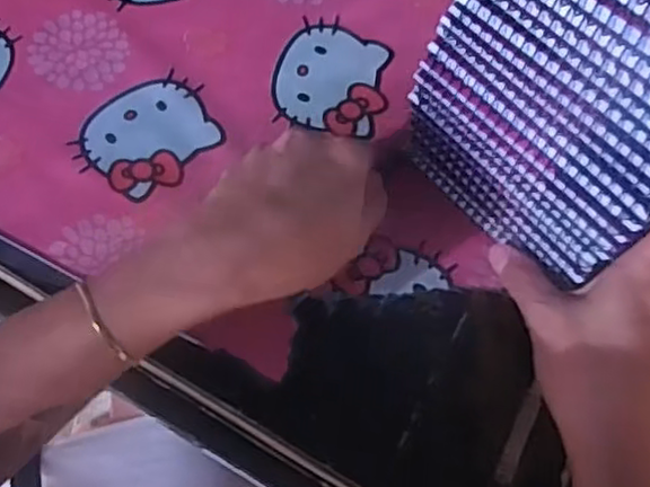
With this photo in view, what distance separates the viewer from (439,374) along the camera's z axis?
0.43 m

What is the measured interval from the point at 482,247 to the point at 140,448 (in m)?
0.31

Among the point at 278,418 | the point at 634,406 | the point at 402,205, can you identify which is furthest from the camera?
the point at 402,205

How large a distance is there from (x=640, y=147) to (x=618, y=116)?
0.052ft

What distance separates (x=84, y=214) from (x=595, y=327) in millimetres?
285

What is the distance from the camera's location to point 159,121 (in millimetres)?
467

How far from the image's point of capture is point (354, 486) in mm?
407

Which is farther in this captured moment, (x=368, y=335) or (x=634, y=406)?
(x=368, y=335)

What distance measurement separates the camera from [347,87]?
1.609 feet

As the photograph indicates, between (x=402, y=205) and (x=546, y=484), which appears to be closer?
(x=546, y=484)

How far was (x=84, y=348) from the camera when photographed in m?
0.31

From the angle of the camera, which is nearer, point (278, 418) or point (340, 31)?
point (278, 418)

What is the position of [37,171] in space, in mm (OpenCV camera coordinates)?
(-180, -45, 446)

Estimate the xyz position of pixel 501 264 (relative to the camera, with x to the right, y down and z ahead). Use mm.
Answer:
(98, 10, 444)

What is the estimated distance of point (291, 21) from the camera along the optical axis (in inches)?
19.82

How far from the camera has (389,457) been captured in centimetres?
41.4

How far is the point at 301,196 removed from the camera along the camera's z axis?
346 millimetres

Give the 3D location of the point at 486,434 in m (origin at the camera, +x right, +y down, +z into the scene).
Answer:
(0.084, 0.101, 0.423)

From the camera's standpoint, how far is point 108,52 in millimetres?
482

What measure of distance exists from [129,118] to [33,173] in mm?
70

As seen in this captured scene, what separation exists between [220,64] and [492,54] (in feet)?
0.66

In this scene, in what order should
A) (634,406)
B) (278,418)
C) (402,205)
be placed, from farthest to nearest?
(402,205), (278,418), (634,406)

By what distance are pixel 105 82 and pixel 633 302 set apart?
33.2 centimetres
